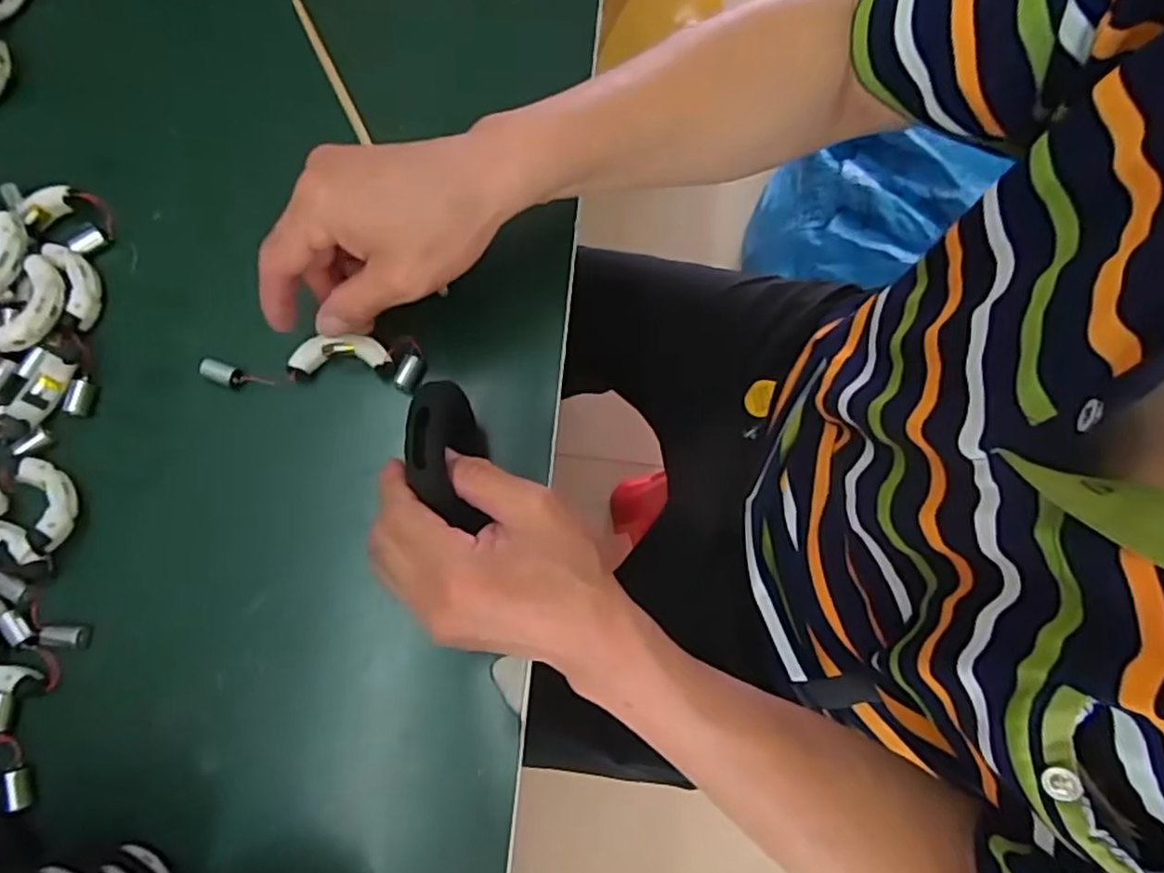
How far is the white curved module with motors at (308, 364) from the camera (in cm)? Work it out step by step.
Edge pixels: (200, 361), (427, 367)
Real size ≈ 13.1 cm
Size in the image = √((427 - 200)² + (367 - 361)²) = 227 px
Focal length ≈ 680 px
Depth = focal length × real size / size in the image = 680 × 13.1 / 227 = 39.2 cm
